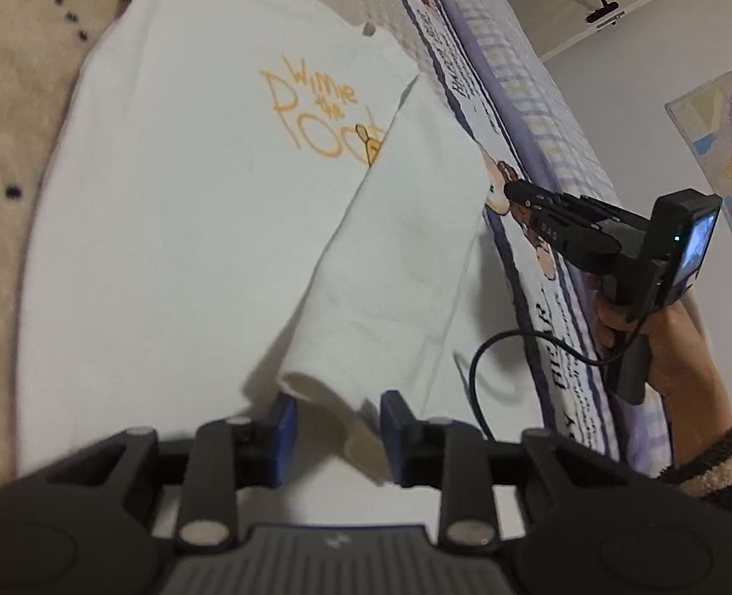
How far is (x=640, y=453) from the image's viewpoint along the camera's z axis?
520mm

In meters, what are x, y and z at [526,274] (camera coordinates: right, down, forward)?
(0.170, -0.023, 0.462)

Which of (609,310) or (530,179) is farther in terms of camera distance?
(530,179)

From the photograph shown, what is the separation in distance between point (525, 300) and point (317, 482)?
32.8 cm

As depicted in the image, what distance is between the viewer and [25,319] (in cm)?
10.4

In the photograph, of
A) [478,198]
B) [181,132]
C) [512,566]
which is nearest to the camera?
[512,566]

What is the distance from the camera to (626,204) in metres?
1.60

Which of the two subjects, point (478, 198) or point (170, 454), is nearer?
point (170, 454)

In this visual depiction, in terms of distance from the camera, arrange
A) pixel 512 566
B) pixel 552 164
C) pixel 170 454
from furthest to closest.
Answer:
pixel 552 164
pixel 170 454
pixel 512 566

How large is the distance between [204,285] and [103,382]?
2.19 inches

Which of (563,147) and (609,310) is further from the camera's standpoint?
(563,147)

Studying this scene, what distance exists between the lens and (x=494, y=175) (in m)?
0.51

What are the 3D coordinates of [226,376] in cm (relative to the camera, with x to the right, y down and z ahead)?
(-4.9, 2.8, 15.3)

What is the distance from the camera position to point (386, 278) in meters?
0.25

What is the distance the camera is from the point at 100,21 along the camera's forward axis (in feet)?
0.54

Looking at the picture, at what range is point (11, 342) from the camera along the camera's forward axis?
101 millimetres

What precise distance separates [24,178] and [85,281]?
0.04 m

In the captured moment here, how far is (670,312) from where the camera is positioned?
1.002ft

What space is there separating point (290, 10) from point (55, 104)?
231 millimetres

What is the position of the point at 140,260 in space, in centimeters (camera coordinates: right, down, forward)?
(-7.7, -1.3, 14.3)

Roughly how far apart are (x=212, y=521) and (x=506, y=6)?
1.63 metres

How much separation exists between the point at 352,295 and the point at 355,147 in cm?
12.6

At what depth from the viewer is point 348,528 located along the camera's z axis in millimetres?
61
